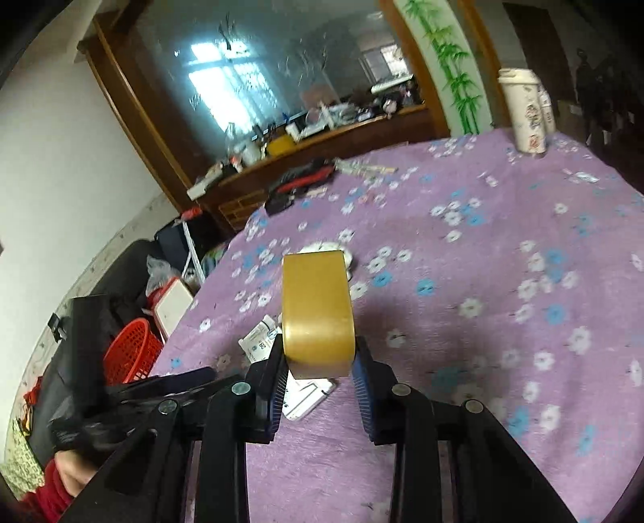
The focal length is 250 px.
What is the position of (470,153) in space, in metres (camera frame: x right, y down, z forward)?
(0.334, -0.271, 0.413)

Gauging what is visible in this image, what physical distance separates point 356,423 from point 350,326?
0.123 m

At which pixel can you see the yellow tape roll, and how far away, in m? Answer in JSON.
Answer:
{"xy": [316, 309], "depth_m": 0.107}

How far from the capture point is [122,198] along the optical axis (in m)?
1.211

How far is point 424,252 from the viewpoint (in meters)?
0.282

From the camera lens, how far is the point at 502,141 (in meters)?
0.393

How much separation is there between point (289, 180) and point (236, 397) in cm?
61.9

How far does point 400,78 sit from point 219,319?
89.3 centimetres

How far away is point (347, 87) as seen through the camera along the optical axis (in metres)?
0.735

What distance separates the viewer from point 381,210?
0.390m

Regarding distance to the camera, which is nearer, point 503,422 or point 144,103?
point 503,422

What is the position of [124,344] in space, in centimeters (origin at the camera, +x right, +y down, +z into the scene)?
(-46.8, 16.2, 44.7)

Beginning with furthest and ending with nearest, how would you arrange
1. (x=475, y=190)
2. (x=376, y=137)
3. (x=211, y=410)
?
(x=376, y=137) > (x=475, y=190) > (x=211, y=410)

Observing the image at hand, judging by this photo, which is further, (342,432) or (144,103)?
(144,103)

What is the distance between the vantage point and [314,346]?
0.103 metres

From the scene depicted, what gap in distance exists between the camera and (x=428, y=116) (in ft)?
1.971

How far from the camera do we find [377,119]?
0.641m

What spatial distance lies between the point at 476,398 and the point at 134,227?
182.1 cm

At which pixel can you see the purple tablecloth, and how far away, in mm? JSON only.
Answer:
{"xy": [483, 281], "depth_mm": 213}
